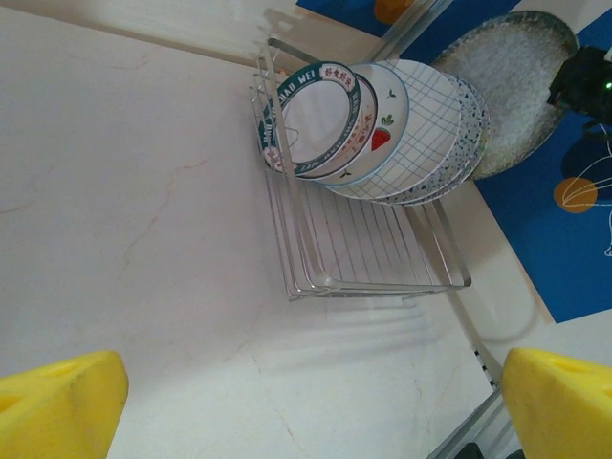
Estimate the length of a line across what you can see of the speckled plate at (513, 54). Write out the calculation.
True size ≈ 20.6 cm
Opposite edges: (493, 18), (538, 147)
Apparent size = √((538 − 493)² + (147 − 18)²) = 137 px
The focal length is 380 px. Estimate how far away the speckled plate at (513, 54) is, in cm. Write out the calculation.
Distance from the camera = focal length × true size ÷ apparent size = 380 × 20.6 ÷ 137 = 57.1 cm
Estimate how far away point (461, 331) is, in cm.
70.3
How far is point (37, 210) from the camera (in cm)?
37.1
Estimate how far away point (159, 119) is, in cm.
51.5
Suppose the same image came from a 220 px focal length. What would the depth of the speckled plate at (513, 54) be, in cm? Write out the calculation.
Distance from the camera = focal length × true size ÷ apparent size = 220 × 20.6 ÷ 137 = 33.1 cm
